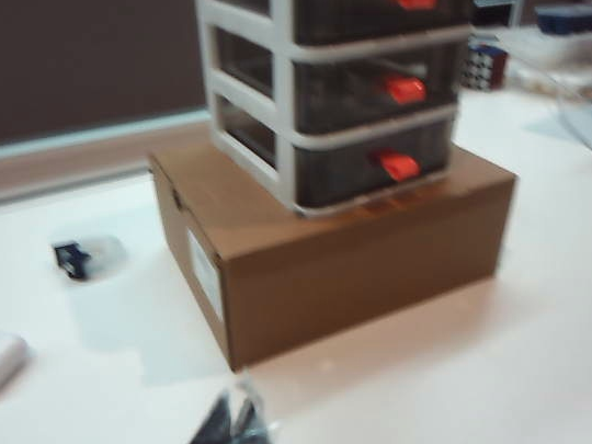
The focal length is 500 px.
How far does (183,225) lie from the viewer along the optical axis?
0.357 metres

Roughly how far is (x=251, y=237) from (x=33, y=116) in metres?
0.455

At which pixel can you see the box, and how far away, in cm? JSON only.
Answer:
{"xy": [341, 272], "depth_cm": 33.4}

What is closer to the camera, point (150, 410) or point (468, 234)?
point (150, 410)

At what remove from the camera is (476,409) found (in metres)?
0.306

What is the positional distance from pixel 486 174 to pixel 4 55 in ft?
1.769

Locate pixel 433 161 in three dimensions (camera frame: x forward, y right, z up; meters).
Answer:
(0.351, 0.096, 0.042)

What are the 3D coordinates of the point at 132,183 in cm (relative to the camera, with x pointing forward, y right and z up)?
(56.5, -18.7, 4.4)

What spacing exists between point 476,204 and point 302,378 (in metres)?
0.175

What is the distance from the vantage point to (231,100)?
0.370 m

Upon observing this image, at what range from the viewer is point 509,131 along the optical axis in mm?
686

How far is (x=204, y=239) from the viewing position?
309 mm

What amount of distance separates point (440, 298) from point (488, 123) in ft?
1.340

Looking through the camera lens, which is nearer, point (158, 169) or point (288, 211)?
point (288, 211)

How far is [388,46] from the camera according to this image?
0.904ft

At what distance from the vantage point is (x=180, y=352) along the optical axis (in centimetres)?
34.7

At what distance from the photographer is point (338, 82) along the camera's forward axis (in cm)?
28.0

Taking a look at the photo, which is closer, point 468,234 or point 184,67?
point 468,234
